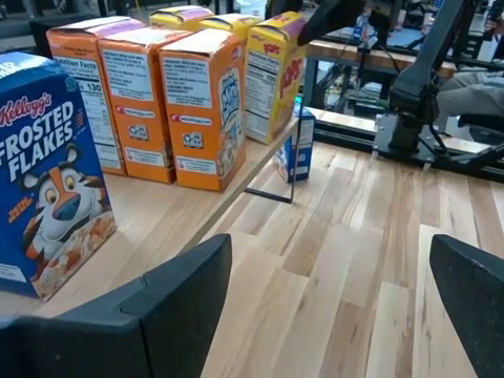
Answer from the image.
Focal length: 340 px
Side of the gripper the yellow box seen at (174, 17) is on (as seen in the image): left
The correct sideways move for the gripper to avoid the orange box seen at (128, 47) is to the right.
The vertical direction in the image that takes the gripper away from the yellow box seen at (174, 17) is down.
